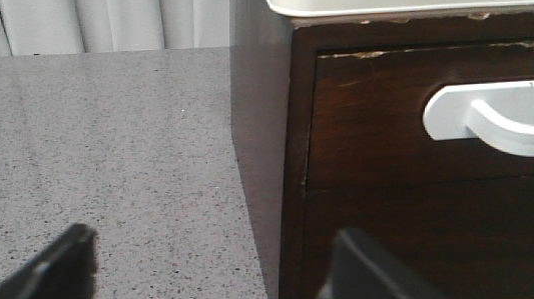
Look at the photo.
Input: how much left or right till im lined up with the white handle at pixel (484, 112)
In cm, please.
Output: It's 12.8 cm to the right.
Input: How far is the white handle at pixel (484, 112) from where the picture was taken in cm?
Output: 23.2 cm.
